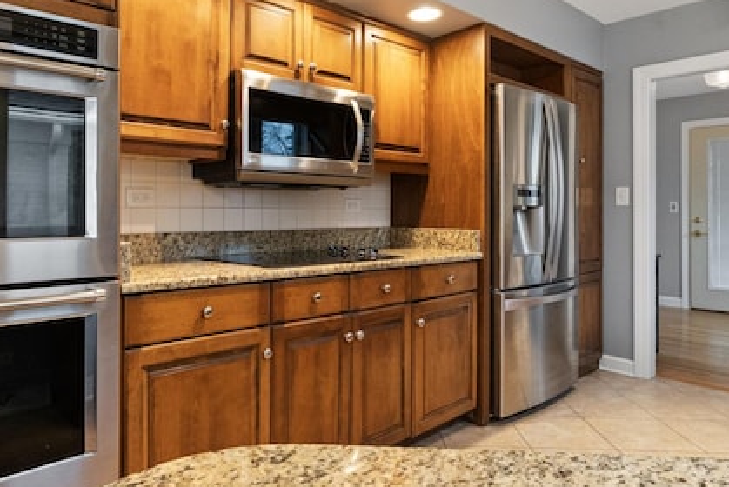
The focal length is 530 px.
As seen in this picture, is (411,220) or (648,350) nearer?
(411,220)

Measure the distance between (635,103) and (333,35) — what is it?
2.40 metres

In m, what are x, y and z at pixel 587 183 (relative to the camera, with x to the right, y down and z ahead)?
(1.53, -0.43, 3.81)

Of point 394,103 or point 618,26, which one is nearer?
point 394,103

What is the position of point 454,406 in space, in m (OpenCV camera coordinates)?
(0.44, 0.80, 2.78)

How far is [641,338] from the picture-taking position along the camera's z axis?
12.6 feet

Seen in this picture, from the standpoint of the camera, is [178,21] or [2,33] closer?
[2,33]

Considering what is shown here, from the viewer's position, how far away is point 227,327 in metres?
1.79

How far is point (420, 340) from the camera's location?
8.34 feet

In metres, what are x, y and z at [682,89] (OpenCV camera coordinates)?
(3.32, -1.64, 5.77)

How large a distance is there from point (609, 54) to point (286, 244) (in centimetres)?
281

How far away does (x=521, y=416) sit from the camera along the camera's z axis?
3.12 m

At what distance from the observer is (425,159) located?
301cm

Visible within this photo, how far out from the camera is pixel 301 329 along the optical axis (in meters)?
2.02

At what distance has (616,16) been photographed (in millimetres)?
3729

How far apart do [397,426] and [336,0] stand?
1978 millimetres

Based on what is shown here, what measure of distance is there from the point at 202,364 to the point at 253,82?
3.52 ft

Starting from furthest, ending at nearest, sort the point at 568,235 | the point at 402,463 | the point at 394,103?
1. the point at 568,235
2. the point at 394,103
3. the point at 402,463

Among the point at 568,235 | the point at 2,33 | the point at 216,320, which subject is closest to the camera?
the point at 2,33

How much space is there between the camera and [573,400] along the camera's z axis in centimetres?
339

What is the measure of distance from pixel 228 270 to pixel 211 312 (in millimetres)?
205

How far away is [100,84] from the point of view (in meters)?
1.41

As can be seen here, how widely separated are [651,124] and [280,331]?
124 inches
